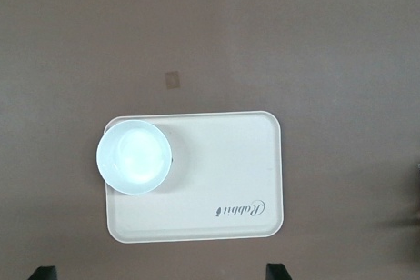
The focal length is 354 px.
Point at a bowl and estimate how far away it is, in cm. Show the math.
Pixel: (135, 156)
Edge pixels: (96, 158), (171, 158)
Size in the image = 171 - 96 = 75 px
Physical size ≈ 12.2 cm
Distance from the camera = focal length · physical size / size in the image = 354 · 12.2 / 75 = 57.6 cm
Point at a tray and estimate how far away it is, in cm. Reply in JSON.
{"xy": [228, 163], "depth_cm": 61.5}
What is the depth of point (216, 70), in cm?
61.5
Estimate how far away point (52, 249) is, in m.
0.614
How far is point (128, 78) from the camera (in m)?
0.614
